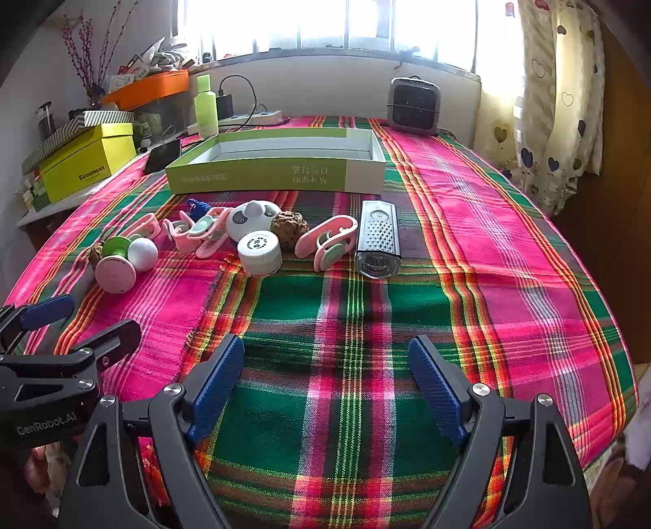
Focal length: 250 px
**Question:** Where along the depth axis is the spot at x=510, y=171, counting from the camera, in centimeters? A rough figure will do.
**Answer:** 56cm

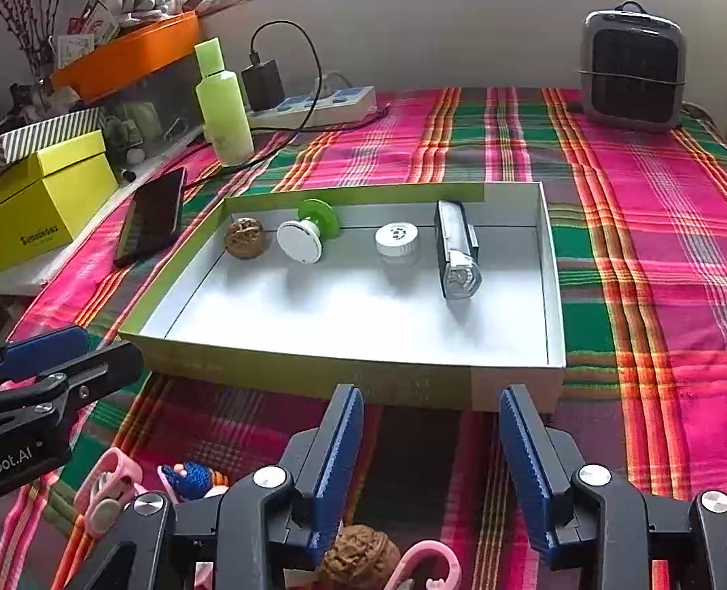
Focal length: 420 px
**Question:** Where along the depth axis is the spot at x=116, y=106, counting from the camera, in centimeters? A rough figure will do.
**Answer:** 56cm

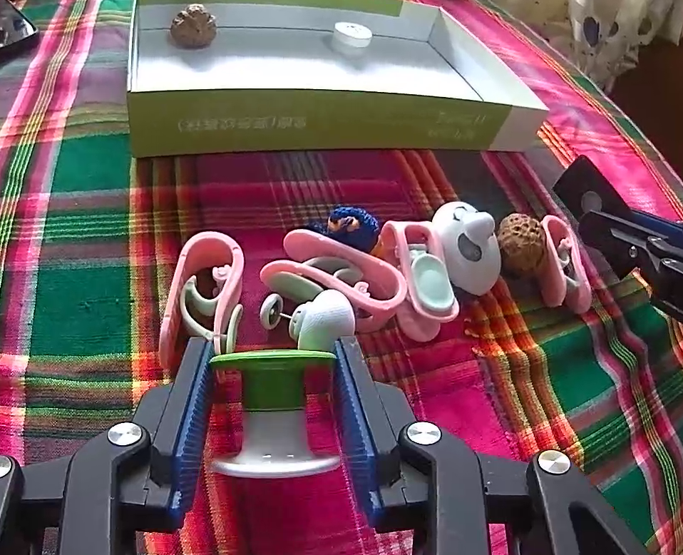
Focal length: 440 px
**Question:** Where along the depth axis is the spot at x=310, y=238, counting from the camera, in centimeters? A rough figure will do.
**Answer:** 16cm

